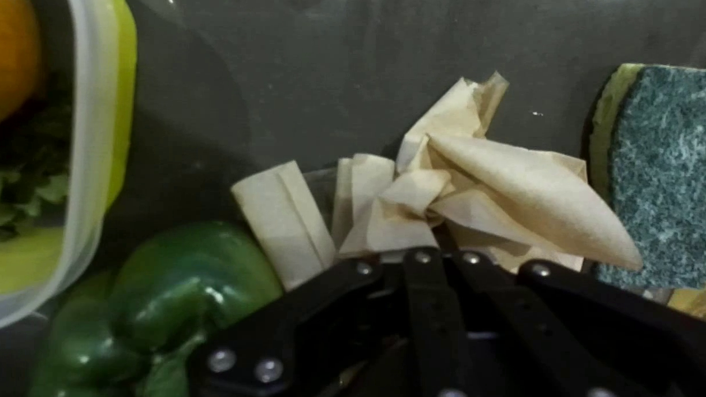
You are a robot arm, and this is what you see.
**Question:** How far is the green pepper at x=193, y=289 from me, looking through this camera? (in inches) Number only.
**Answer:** 5.0

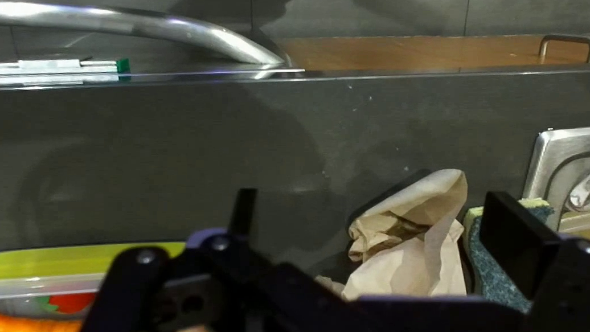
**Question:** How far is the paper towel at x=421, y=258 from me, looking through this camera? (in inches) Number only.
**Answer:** 13.4

